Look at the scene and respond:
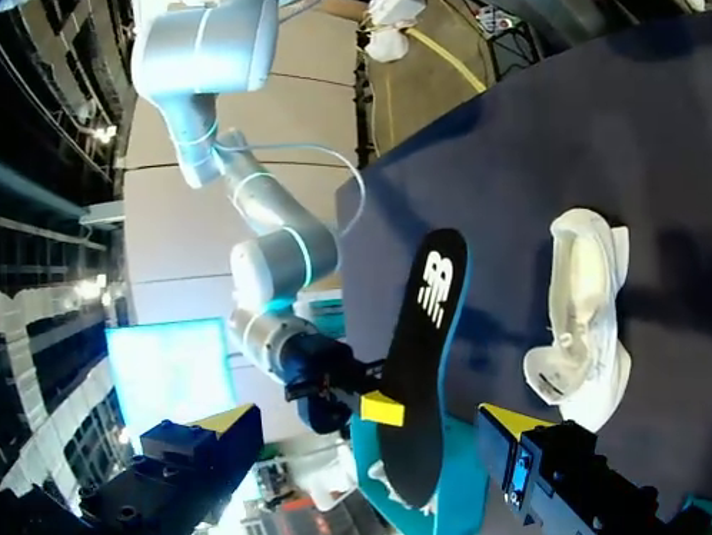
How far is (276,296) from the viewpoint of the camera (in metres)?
0.44

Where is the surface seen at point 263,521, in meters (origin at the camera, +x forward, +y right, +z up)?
(2.102, -0.964, -2.468)

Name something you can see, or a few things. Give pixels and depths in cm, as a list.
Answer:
- insole (423, 361): 22.7 cm

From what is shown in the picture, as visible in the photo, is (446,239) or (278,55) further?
(278,55)

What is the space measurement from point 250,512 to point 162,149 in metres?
3.30

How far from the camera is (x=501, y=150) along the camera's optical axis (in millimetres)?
448

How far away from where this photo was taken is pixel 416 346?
236 mm

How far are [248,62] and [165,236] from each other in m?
1.91

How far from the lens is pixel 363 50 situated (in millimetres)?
2271

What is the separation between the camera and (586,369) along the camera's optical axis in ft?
0.76

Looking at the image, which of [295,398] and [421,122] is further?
[421,122]

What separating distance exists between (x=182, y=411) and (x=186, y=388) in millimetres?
124

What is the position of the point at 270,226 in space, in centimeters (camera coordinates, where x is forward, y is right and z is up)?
(50.4, -14.6, 7.1)

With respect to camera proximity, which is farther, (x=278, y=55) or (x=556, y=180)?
(x=278, y=55)

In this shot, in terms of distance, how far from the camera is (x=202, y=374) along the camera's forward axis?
1.26m

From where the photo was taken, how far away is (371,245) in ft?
2.88

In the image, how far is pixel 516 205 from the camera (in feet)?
1.42

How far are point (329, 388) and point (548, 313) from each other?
1.096 ft
